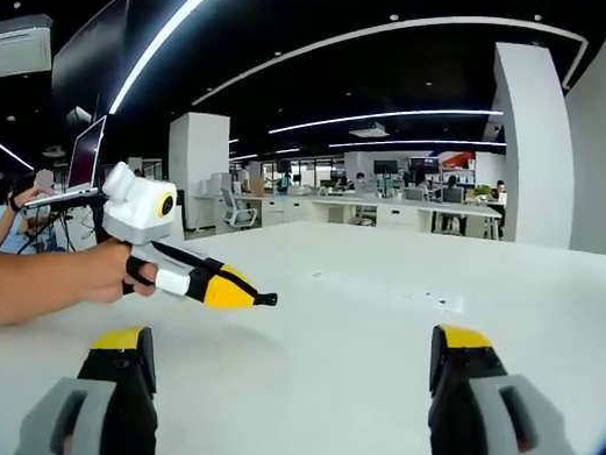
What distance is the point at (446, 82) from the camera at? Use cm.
approx. 282.4 centimetres
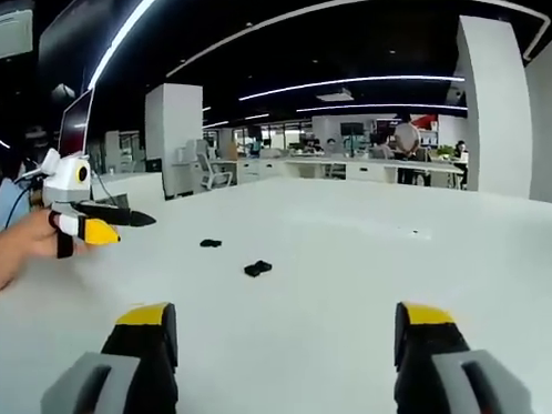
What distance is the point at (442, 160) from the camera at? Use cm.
approx. 352.0 centimetres
